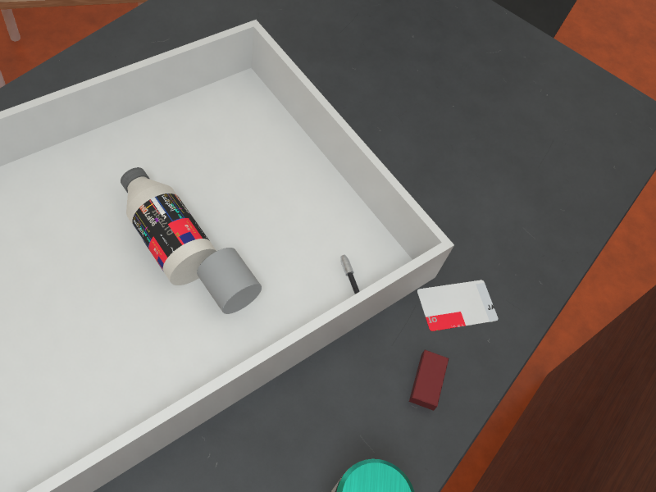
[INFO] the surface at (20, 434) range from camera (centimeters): 63.2
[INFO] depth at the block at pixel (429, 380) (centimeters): 70.7
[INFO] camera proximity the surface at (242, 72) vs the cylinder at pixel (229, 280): cylinder at pixel (229, 280)
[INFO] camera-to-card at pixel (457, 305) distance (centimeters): 77.6
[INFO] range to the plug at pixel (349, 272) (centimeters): 76.6
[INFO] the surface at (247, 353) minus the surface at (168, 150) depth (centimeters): -12.2
